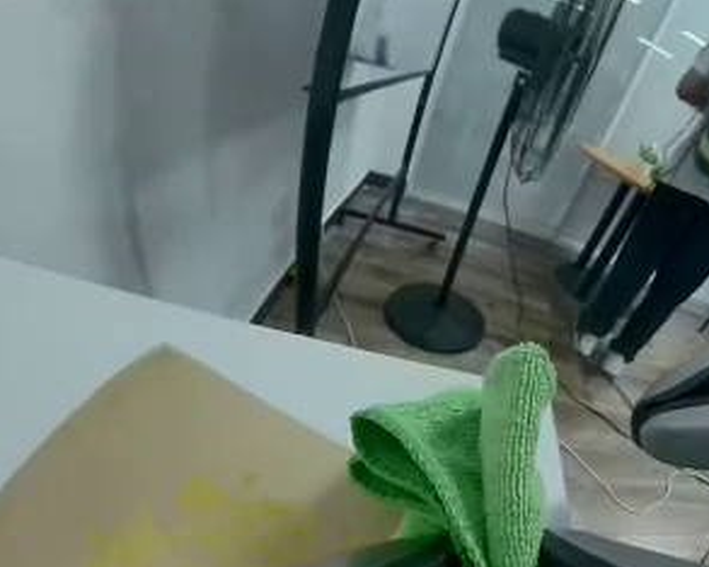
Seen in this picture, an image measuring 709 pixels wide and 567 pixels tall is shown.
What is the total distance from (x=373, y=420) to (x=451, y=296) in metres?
1.544

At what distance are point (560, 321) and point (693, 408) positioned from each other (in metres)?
1.754

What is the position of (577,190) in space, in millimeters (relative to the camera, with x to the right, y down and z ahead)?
(1477, -711, 2208)

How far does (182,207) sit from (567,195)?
235.6cm

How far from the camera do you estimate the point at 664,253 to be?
3.509 feet

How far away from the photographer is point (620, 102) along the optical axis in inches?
73.10

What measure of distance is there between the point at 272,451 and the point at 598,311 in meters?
1.599

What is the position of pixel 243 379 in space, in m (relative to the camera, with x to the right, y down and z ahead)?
(-0.067, 0.054, 0.221)

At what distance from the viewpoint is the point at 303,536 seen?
107 millimetres

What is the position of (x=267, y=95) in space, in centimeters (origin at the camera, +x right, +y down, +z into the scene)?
(-24.5, -48.2, 97.4)

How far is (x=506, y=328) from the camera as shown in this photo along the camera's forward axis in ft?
5.003

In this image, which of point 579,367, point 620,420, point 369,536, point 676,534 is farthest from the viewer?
point 579,367

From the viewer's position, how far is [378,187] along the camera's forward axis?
2475 mm

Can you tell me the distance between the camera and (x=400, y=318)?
4.754ft

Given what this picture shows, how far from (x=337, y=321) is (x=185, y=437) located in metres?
1.322

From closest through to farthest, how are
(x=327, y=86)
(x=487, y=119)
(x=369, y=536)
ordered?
(x=369, y=536) < (x=327, y=86) < (x=487, y=119)

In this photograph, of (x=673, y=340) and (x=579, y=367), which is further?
(x=673, y=340)

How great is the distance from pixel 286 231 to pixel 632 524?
5.168 feet

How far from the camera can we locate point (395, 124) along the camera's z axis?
91.10 inches

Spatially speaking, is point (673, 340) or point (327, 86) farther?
point (673, 340)

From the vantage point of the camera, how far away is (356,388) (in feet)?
0.724

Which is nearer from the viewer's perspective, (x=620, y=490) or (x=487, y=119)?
(x=620, y=490)

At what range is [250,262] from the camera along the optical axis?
1.178m
